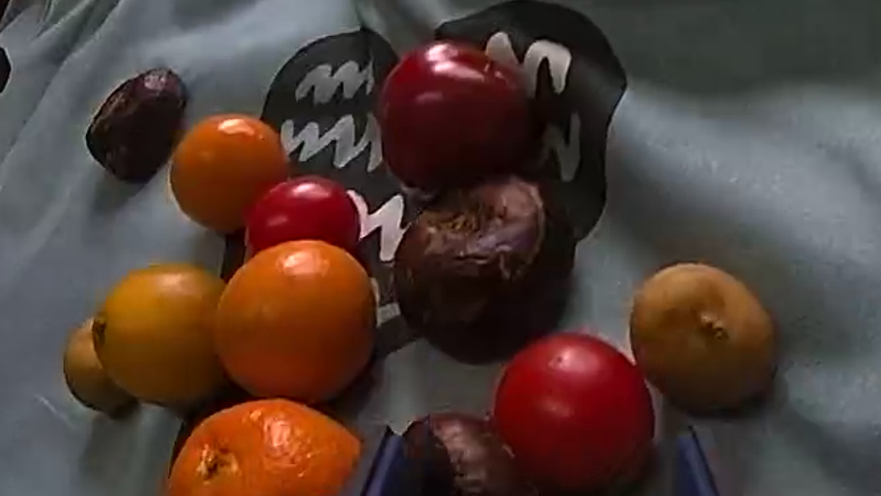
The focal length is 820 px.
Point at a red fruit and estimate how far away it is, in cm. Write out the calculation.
Position in the image: (574, 412)
Edges: (532, 344), (619, 491)
Size in the image = sqrt((619 - 532)**2 + (491 - 344)**2) = 171 px
Physical size ~ 3.1 cm
Depth = focal length * physical size / size in the image = 820 * 3.1 / 171 = 14.9 cm
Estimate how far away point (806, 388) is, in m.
0.144
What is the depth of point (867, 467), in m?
0.130
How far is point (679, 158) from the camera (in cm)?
17.7
